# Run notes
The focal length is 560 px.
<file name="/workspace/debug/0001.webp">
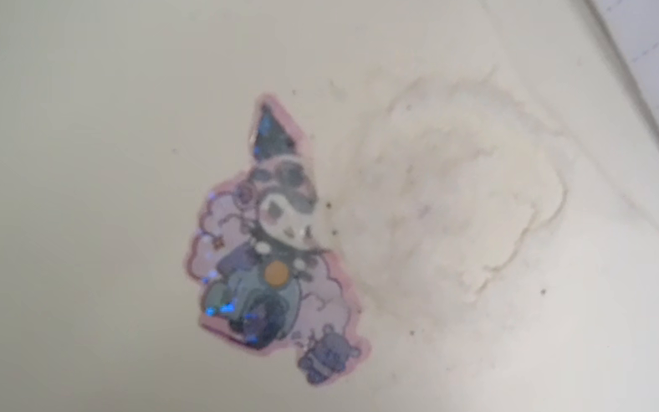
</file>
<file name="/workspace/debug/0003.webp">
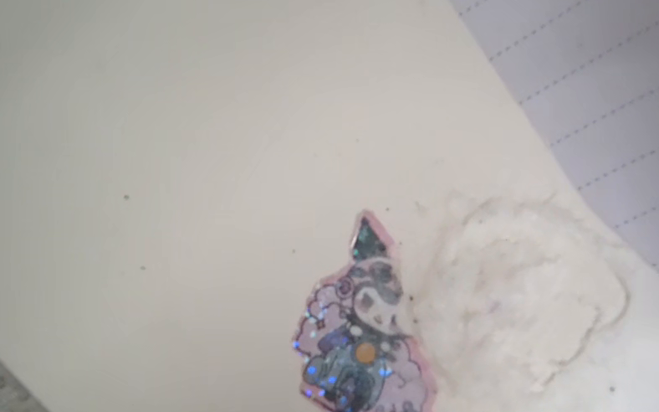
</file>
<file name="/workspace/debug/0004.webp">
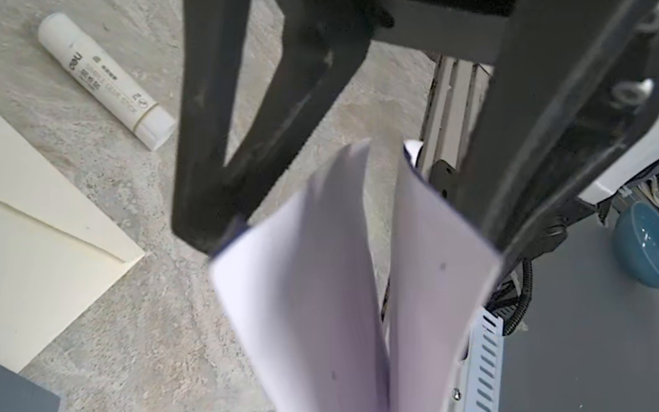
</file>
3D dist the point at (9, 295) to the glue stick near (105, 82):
15 cm.
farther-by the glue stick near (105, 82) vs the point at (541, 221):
27 cm.
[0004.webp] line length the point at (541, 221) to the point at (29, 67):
36 cm.
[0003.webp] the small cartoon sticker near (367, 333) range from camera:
10 cm.
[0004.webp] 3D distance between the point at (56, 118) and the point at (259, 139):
28 cm.
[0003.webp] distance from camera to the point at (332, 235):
11 cm.
